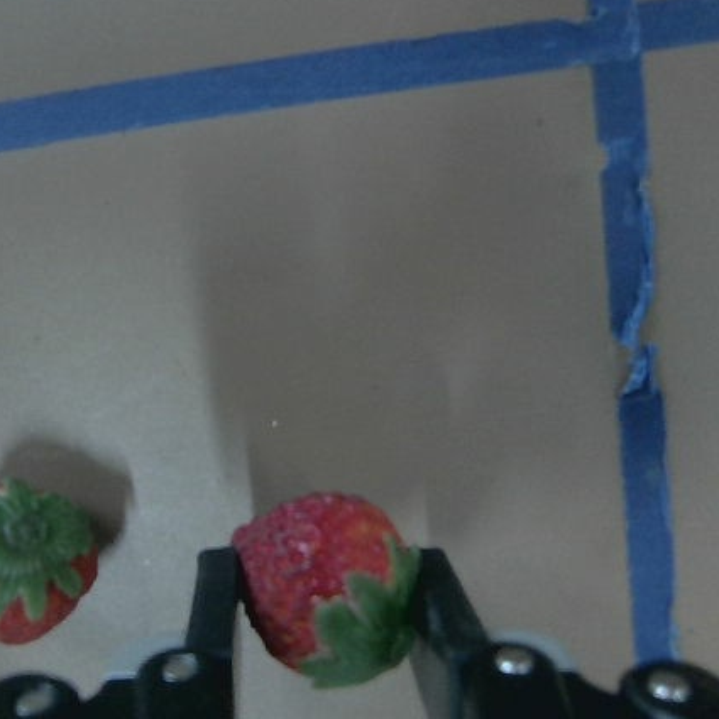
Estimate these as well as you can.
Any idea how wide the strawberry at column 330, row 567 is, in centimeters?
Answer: 3.1
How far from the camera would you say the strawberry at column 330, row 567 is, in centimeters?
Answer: 13.6
